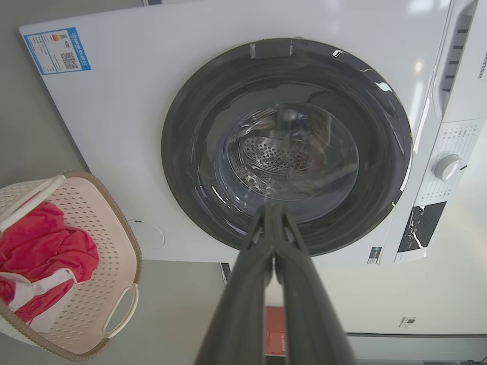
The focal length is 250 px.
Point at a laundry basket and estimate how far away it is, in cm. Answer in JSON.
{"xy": [76, 338], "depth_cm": 42.3}
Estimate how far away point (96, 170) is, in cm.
56.6
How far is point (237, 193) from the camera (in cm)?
61.1
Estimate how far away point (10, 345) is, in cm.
40.2
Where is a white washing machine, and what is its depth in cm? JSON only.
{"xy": [243, 104], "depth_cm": 47.7}
